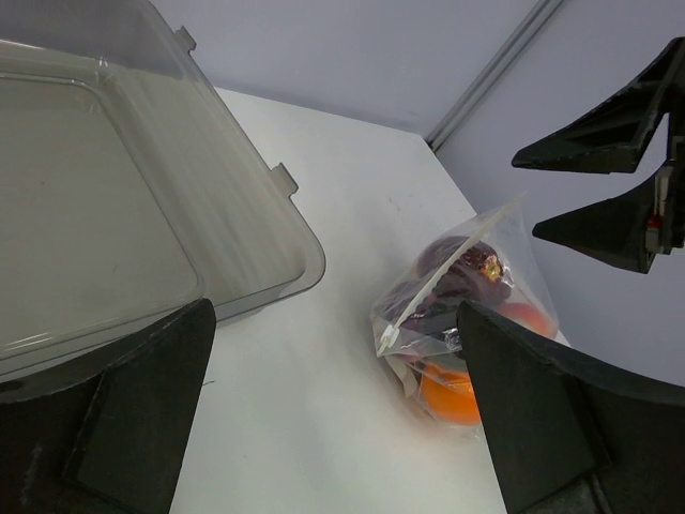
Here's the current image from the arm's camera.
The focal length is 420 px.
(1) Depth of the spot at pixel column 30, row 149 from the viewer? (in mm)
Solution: 375 millimetres
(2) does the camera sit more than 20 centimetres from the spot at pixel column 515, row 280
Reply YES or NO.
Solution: YES
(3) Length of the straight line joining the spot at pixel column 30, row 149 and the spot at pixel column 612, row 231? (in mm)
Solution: 496 millimetres
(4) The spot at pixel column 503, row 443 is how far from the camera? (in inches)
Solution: 4.4 inches
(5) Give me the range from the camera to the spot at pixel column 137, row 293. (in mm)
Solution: 345 millimetres
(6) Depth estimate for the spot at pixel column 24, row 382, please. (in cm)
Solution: 7.8 centimetres
